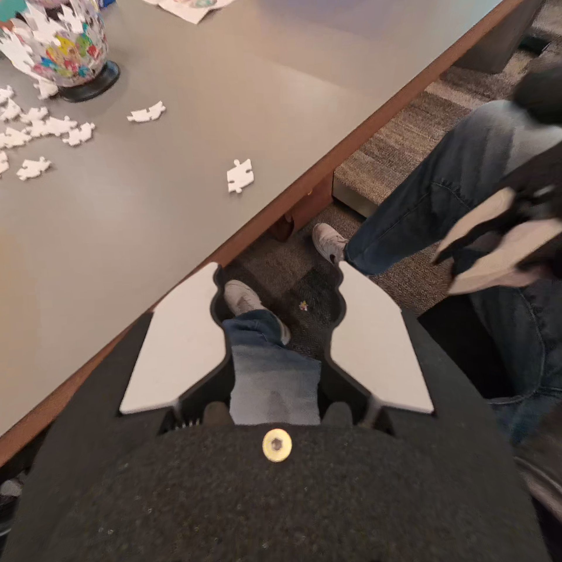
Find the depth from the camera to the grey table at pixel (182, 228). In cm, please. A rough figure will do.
22
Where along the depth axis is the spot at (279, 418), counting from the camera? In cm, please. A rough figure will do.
23
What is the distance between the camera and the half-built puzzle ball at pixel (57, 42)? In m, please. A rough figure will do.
0.26
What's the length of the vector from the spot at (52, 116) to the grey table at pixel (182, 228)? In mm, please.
296
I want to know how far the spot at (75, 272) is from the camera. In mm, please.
219
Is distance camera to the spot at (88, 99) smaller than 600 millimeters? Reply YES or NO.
YES.
